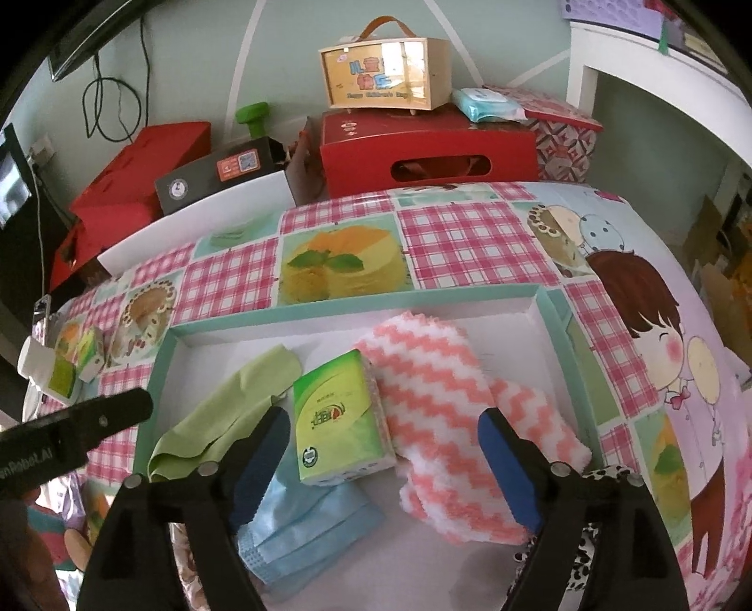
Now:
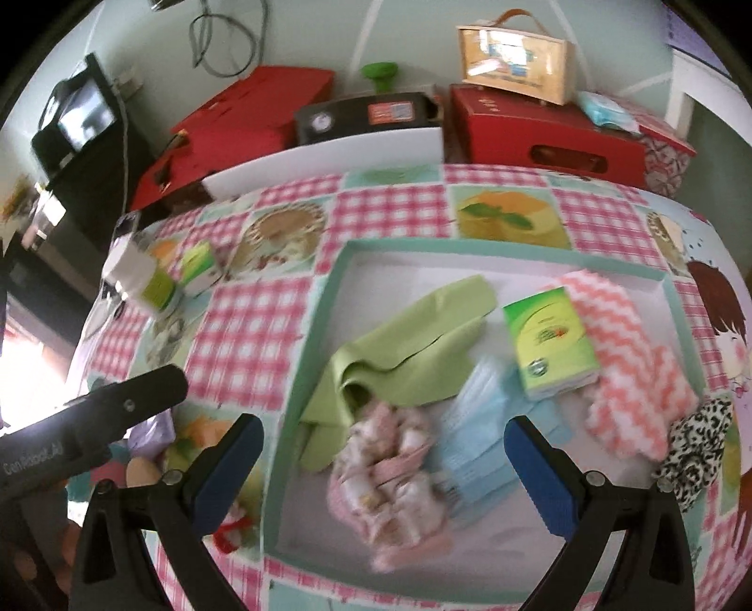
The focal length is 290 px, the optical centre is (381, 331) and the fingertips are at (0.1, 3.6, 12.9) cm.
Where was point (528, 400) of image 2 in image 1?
[316, 487]
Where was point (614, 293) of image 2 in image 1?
[439, 339]
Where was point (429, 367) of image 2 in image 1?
[219, 456]
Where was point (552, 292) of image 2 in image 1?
[343, 358]
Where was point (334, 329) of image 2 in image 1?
[167, 414]
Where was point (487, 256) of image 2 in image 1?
[294, 320]
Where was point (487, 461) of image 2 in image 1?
[268, 549]
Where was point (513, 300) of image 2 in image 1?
[308, 369]
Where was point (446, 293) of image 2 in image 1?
[249, 370]
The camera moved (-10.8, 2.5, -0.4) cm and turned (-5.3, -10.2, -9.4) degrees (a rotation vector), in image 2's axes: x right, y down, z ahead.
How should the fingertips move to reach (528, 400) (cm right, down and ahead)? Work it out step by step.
In image 1: (316, 487)
Lens distortion: too large to triangulate
Depth by eye ≈ 15.0 cm
Right of the camera ≈ 8.6 cm
Down from the camera ≈ 4.0 cm
From the fingertips = (right, down, depth) - fingertips = (8.6, 4.0, 15.0) - (0.1, 3.6, 12.9) = (8.5, 0.4, 2.1) cm
If I closed now, would that point be between the fingertips? no
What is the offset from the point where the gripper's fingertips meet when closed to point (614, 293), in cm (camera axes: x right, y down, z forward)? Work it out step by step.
In image 1: (439, 339)
Lens distortion: too large to triangulate
Depth by eye ≈ 15.8 cm
Right of the camera ≈ 16.9 cm
Down from the camera ≈ -2.7 cm
From the fingertips = (right, down, depth) - fingertips = (16.9, -2.7, 15.8) - (0.1, 3.6, 12.9) = (16.8, -6.3, 2.9) cm
If I closed now, would that point be between the fingertips? no
